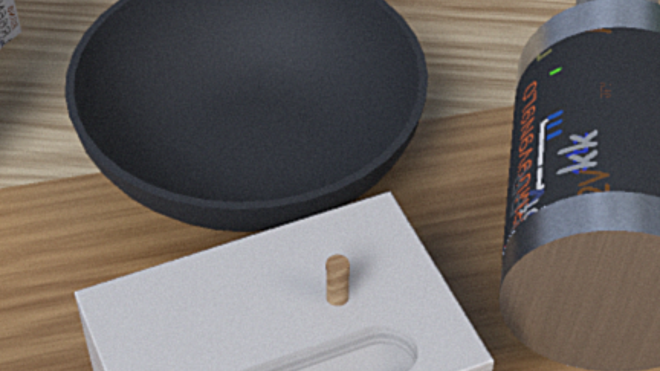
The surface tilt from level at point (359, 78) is 42°.
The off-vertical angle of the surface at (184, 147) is 90°.
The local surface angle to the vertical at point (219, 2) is 24°.
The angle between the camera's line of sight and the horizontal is 47°.
